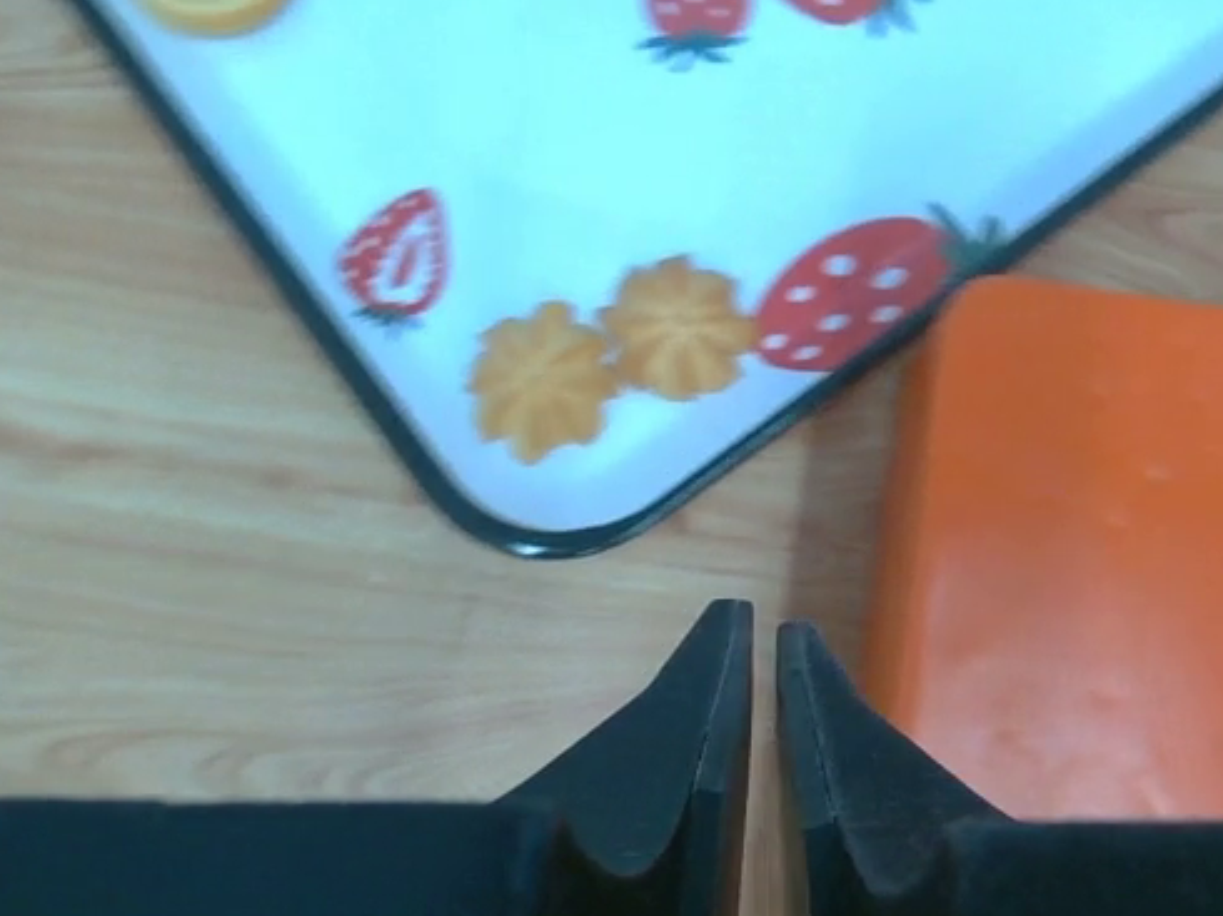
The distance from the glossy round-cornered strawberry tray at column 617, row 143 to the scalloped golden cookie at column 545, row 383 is 8 cm.
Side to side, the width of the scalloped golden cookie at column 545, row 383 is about 4 cm.
